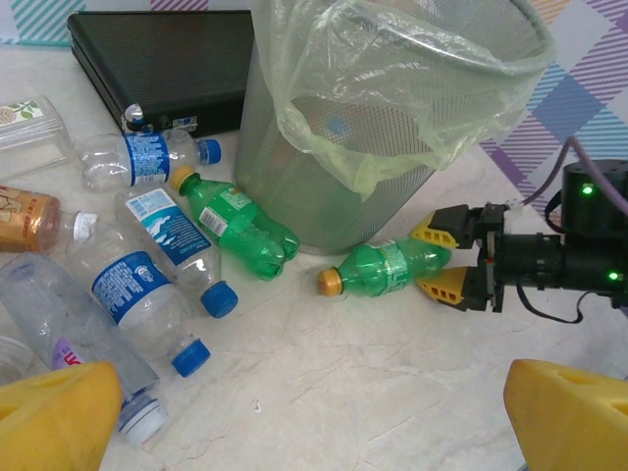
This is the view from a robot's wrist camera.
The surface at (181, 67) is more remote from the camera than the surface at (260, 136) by 0.107 metres.
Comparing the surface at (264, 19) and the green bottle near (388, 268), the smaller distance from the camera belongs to the surface at (264, 19).
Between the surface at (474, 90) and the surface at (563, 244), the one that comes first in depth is the surface at (474, 90).
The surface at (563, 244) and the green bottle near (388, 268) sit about 0.176 metres from each other.
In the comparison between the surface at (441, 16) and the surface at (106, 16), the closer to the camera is the surface at (441, 16).
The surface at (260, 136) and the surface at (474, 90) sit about 0.201 metres from each other.
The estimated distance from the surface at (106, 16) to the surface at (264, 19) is 0.351 metres.
